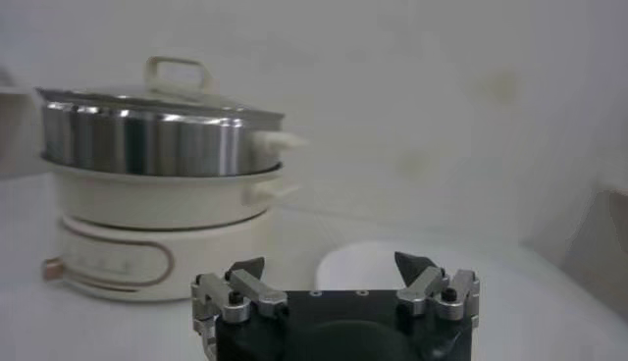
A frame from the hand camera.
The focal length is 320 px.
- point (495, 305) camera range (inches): 16.9
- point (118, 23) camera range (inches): 30.7
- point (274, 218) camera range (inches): 27.2
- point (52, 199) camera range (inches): 26.1
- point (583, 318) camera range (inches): 16.7
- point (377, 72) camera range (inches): 27.7
